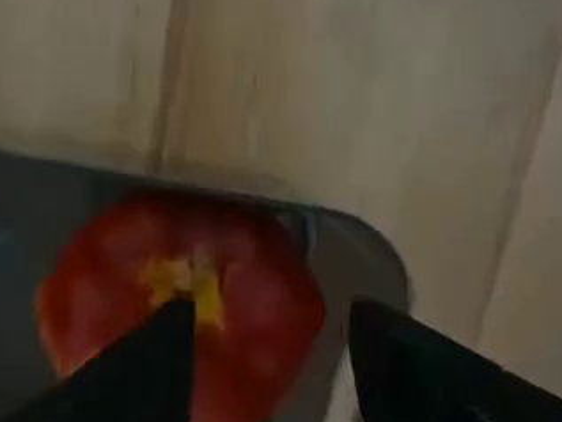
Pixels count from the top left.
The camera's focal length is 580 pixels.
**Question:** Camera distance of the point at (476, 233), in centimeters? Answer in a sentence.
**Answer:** Along the camera's viewing axis, the point at (476, 233) is 23.0 cm out.

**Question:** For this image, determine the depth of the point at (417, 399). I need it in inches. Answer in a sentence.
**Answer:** From the viewpoint of this photo, the point at (417, 399) is 3.1 in away.

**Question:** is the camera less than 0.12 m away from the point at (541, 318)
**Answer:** no

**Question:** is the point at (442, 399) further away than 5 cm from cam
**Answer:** yes

